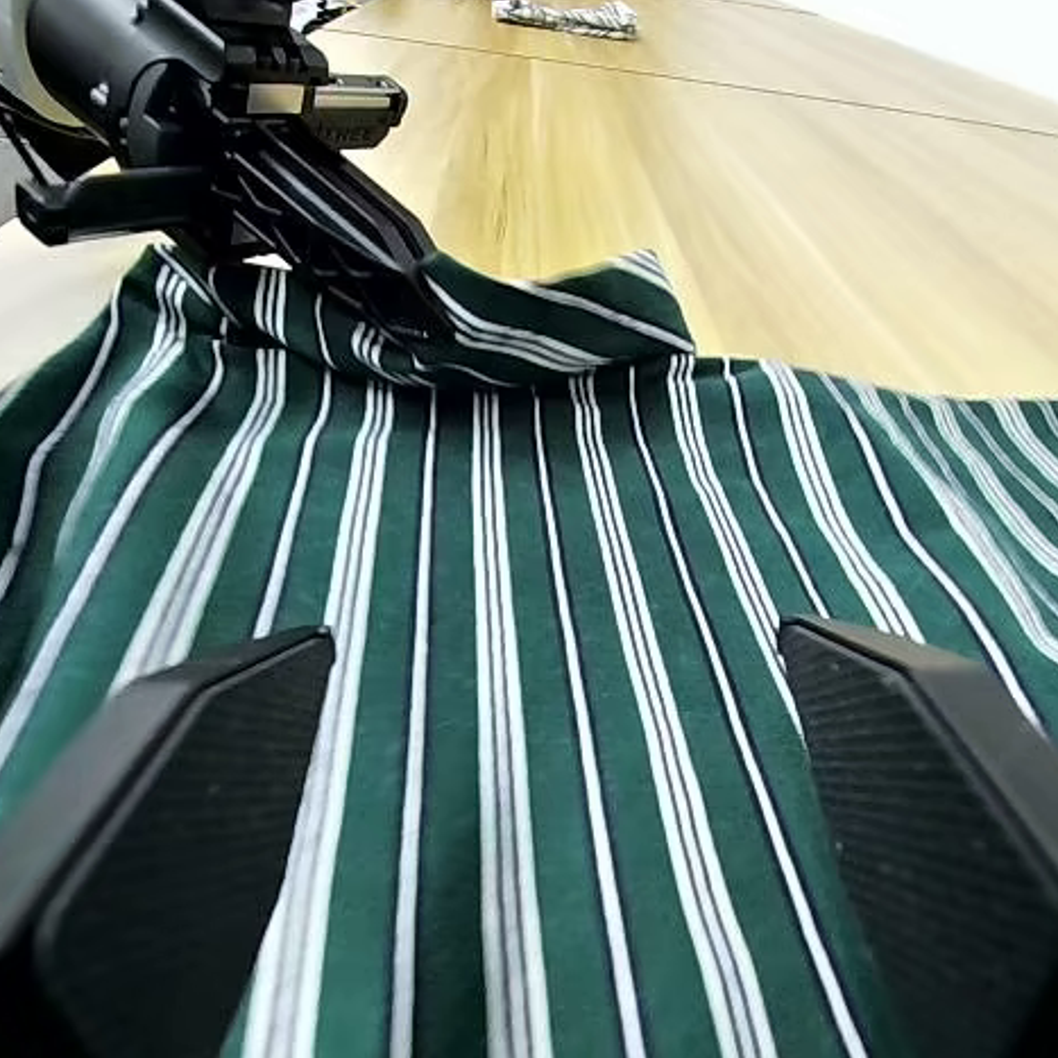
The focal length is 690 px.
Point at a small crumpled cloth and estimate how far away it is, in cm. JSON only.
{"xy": [562, 16], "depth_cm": 72.5}
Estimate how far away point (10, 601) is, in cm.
15.6
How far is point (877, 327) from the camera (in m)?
0.31
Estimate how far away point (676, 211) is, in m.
0.38
